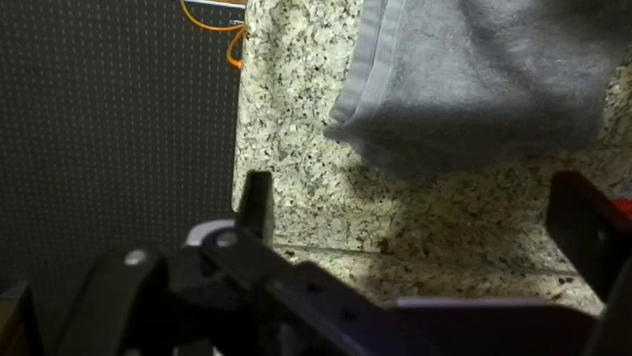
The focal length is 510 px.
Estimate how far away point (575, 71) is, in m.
0.58
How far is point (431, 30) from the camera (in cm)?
54.5
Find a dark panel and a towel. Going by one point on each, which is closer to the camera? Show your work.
Dark panel: at (100, 111), depth ≈ 151.0 cm
Towel: at (482, 43), depth ≈ 55.6 cm
Compare the depths: 55.6 < 151.0
Closer: towel
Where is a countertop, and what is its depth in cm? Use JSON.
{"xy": [302, 64], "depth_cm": 57.3}
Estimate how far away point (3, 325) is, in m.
1.75
